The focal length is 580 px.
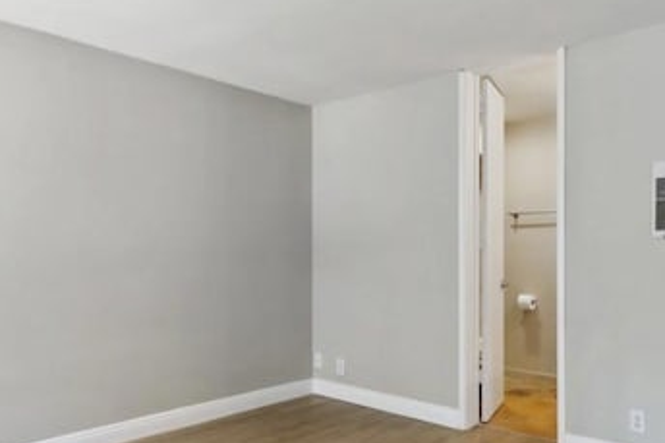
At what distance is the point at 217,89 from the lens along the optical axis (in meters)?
4.38

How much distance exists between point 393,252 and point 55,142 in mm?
2457

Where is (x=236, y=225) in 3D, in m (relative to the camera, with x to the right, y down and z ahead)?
(-0.73, 0.04, 4.46)

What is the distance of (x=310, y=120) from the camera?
5.12 m

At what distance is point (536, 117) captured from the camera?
584 cm

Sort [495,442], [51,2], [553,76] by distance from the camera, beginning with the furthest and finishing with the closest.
[553,76] → [495,442] → [51,2]

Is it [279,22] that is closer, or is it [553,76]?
[279,22]

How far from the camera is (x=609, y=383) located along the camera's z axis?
3.35 meters

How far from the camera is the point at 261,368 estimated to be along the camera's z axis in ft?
15.0

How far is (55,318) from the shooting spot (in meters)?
3.39

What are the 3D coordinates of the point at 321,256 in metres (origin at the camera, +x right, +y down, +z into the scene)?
(-0.09, 0.31, 5.00)

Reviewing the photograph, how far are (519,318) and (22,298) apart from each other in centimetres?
448

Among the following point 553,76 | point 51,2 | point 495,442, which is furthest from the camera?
point 553,76

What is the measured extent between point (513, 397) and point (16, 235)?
394 centimetres

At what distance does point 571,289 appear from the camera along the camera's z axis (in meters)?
3.55

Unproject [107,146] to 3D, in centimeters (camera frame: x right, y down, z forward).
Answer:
(-142, -47, 371)

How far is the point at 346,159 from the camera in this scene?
487cm

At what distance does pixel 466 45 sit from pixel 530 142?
2617 millimetres

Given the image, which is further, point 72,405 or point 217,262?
point 217,262

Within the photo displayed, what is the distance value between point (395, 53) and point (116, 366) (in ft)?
8.76

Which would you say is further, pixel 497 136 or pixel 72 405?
pixel 497 136

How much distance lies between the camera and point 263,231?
4.66 m

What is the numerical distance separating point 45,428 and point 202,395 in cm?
110
